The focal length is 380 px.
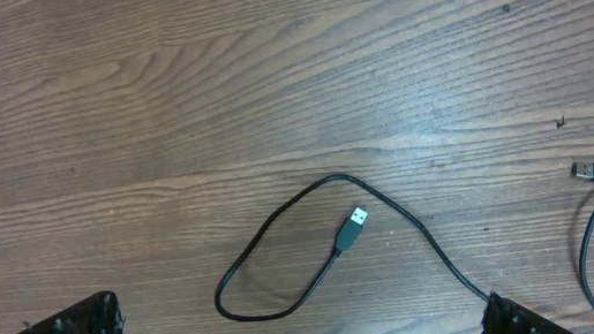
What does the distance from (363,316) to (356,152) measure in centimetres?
14.8

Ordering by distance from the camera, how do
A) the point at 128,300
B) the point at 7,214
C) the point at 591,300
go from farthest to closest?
the point at 7,214, the point at 128,300, the point at 591,300

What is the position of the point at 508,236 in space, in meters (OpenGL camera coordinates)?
(0.181, -0.060, -0.312)

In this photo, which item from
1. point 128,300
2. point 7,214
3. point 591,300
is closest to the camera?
point 591,300

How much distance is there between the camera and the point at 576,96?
0.304 metres

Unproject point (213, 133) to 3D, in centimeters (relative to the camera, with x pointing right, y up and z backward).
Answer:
(-7.8, 3.2, -35.9)

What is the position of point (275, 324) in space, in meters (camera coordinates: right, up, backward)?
(-0.020, -0.148, -0.347)

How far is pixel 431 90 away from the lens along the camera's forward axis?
32.4cm

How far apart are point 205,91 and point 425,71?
201 mm

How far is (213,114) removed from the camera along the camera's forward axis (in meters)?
0.359

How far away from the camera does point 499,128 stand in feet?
1.030

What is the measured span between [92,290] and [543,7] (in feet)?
1.620

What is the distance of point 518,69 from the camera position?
312 millimetres

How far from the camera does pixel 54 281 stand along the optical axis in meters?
0.389

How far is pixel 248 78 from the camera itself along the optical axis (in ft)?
1.159

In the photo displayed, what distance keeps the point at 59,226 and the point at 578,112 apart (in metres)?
0.497

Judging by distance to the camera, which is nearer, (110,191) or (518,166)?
(518,166)

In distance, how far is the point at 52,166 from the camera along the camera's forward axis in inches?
15.34

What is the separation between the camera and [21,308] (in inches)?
15.61

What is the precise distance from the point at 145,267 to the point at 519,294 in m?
0.346

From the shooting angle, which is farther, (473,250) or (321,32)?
(321,32)

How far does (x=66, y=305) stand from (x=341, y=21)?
1.294 ft

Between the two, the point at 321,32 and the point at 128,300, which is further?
the point at 128,300
